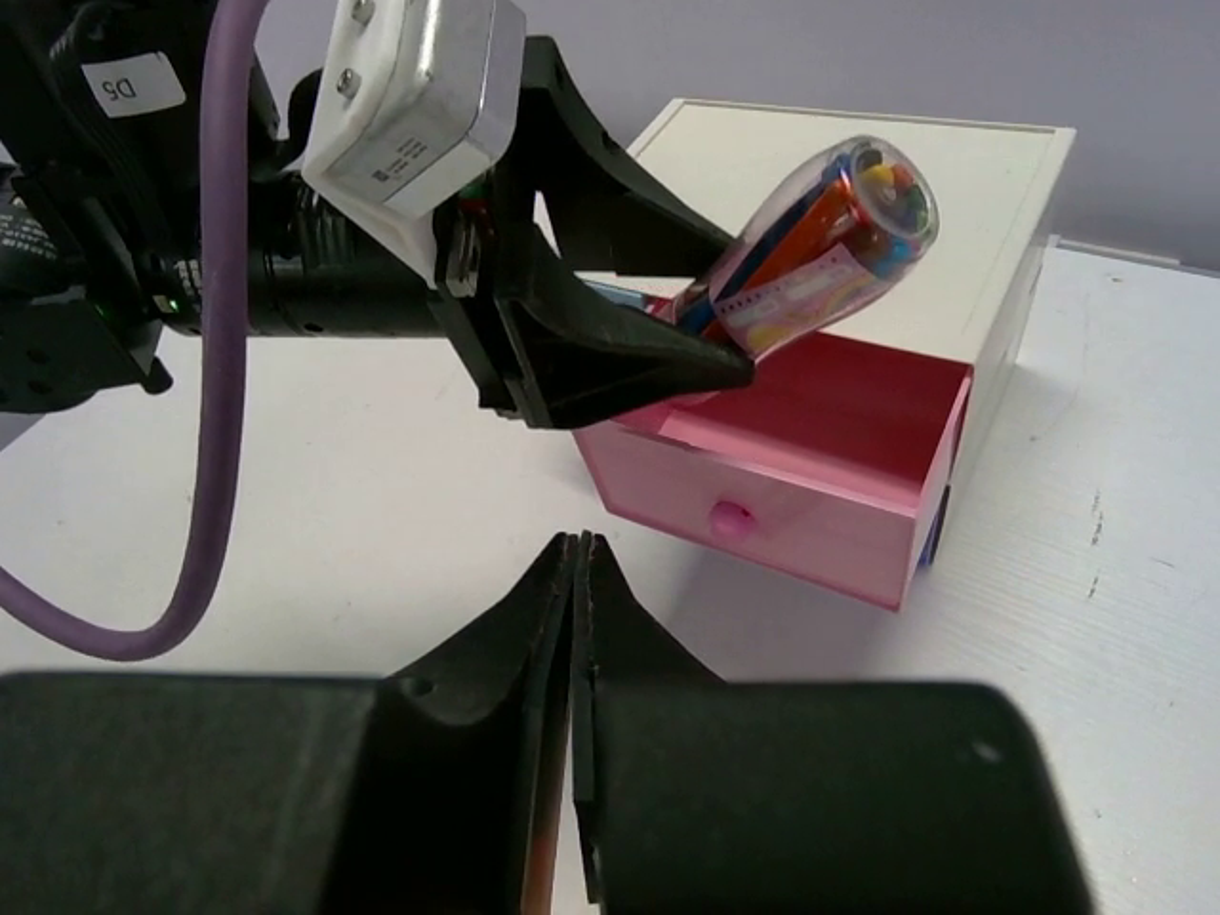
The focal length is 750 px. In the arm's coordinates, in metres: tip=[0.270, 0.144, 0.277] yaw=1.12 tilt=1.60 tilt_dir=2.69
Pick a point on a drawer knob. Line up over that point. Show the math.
Drawer knob: pixel (731, 519)
Spot straight below the gripper: (723, 866)
Offset right in the image: about 0.026 m
Offset up in the image: about 0.104 m
Image right, in the arm's axes = (cos(yaw), sin(yaw)) = (cos(1.12), sin(1.12)) = (0.436, 0.900)
Image up, in the arm's axes = (-sin(yaw), cos(yaw)) = (-0.900, 0.436)
Move = offset right * image right + offset up * image up = 0.026 * (0.436, 0.900) + 0.104 * (-0.900, 0.436) = (-0.082, 0.069) m
Goal = tip + move = (0.270, 0.144) + (-0.082, 0.069) = (0.188, 0.213) m
Length of the move = sqrt((-0.082)^2 + 0.069^2) = 0.107 m
Lined up to begin with (within 0.02 m)? 0.107 >= 0.02, so no
